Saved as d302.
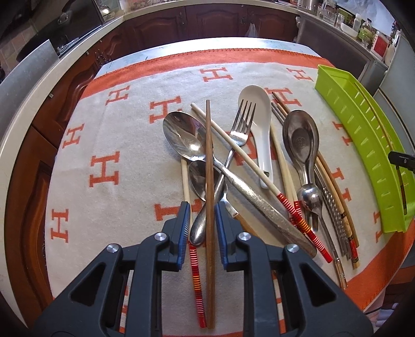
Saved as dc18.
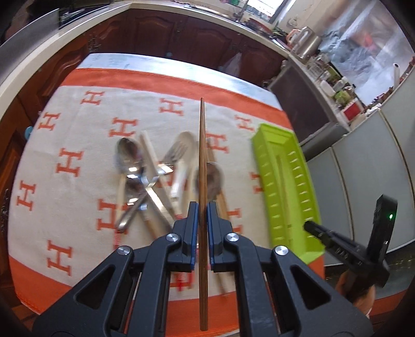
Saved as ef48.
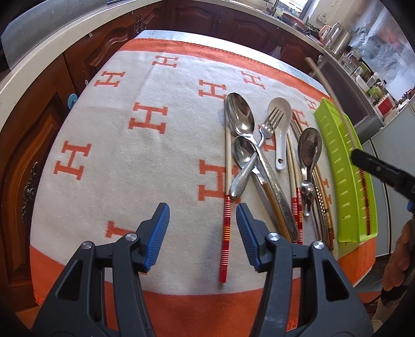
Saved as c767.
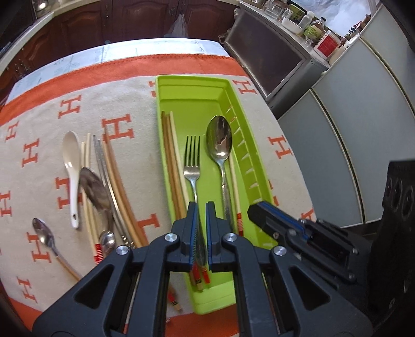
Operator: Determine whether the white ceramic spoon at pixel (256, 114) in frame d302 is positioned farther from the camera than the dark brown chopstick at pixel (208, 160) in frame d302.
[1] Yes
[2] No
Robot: 1
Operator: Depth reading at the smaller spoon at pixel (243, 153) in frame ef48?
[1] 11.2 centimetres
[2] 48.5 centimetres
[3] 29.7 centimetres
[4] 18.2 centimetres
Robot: 4
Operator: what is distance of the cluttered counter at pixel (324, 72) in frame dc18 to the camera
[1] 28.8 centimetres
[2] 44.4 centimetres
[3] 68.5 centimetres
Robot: 3
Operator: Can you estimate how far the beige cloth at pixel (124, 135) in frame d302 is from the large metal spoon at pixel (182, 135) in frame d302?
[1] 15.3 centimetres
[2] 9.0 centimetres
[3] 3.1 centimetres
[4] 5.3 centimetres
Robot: 2
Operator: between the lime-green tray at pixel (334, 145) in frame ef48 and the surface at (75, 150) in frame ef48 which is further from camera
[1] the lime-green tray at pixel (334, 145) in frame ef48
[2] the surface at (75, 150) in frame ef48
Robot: 1
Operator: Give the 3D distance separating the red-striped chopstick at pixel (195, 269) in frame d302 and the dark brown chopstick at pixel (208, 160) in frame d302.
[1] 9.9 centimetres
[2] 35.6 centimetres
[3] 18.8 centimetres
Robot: 1
